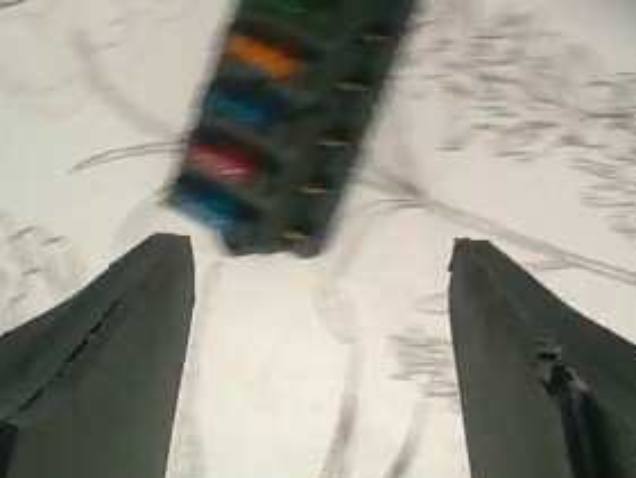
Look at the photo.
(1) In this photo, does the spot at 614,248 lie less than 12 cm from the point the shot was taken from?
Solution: No
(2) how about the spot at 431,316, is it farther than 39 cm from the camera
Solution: No
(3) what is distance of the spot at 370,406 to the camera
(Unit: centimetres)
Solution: Around 28 cm
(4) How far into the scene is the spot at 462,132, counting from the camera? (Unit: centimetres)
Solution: Around 26 cm
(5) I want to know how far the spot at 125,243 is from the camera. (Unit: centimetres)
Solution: Around 31 cm
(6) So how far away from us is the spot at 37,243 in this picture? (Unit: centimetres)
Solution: Around 32 cm
